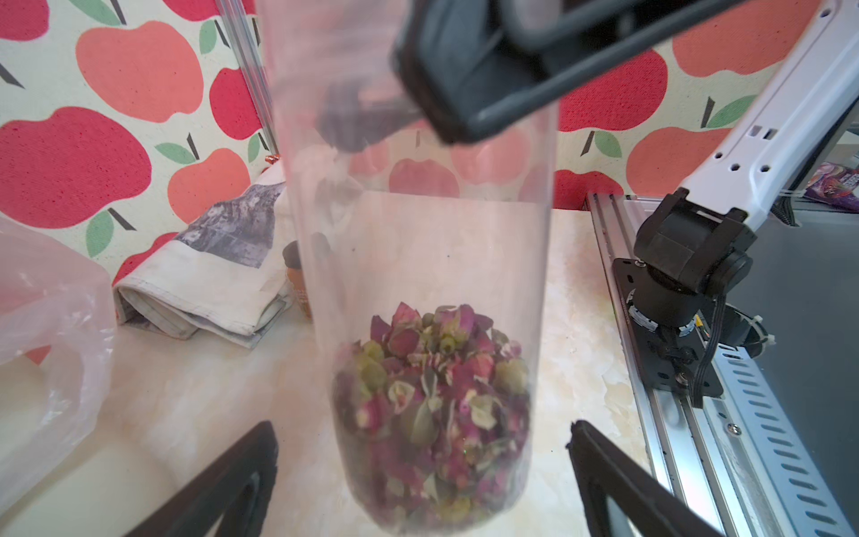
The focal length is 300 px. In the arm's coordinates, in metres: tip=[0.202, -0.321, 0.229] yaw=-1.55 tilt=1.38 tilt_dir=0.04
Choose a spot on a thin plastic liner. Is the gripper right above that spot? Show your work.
Thin plastic liner: pixel (67, 303)
Spot straight below the gripper: below the image
Error right in the image ≈ -0.200 m
Error up in the image ≈ 0.074 m
Image right, in the arm's axes = (cos(yaw), sin(yaw)) = (cos(-1.55), sin(-1.55)) = (0.021, -1.000)
Image up, in the arm's axes = (-sin(yaw), cos(yaw)) = (1.000, 0.021)
Move = error right * image right + error up * image up = -0.200 * (0.021, -1.000) + 0.074 * (1.000, 0.021) = (0.070, 0.202) m
New position = tip + move = (0.202, -0.321) + (0.070, 0.202) = (0.272, -0.119) m
Length of the move = sqrt(0.070^2 + 0.202^2) = 0.214 m
Lined up (within 0.02 m)? 0.214 >= 0.02, so no
